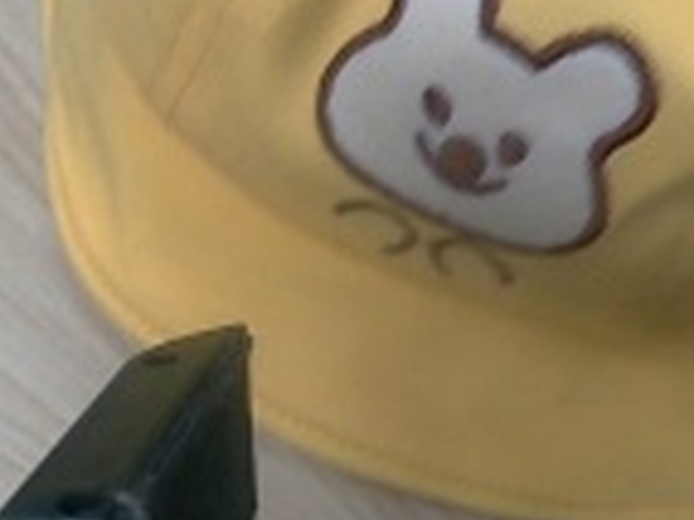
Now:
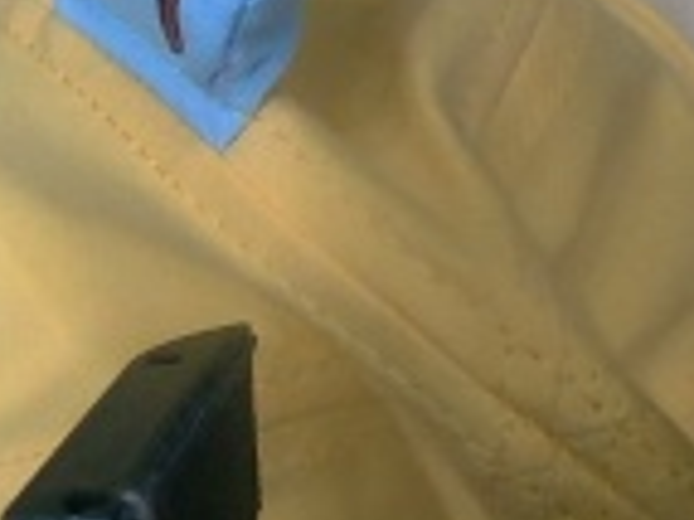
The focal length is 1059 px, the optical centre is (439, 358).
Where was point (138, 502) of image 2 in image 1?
on the gripper
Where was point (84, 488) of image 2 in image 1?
on the gripper
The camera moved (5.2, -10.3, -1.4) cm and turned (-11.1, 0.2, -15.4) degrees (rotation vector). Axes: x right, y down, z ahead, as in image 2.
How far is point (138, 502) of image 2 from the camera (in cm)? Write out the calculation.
Match in image 1: it moves with the camera, so can't triangulate
Depth ≈ 7.0 cm
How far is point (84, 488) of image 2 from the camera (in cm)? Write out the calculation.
Match in image 1: it moves with the camera, so can't triangulate
Depth ≈ 7.0 cm
